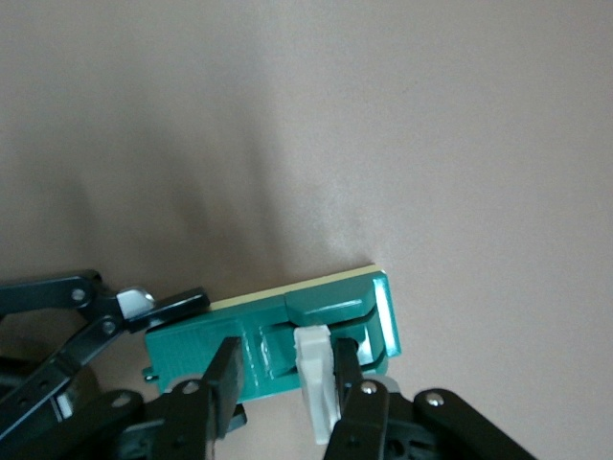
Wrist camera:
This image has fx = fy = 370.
What's the camera depth reading for the spot at (126, 286) in inches? Leave out the unit.
7.6

I want to know how far the spot at (579, 423) is from the camera. Use inches. Leave out the unit.
9.0

Along the viewing direction, how far away is the spot at (258, 57) in inches? Leave out the unit.
7.5

checking depth order, the spot at (513, 332) or the spot at (153, 135) nearer the camera?
spot at (153, 135)

Tell me the distance between the camera and the spot at (478, 209). Use inches. Leave out the unit.
8.3

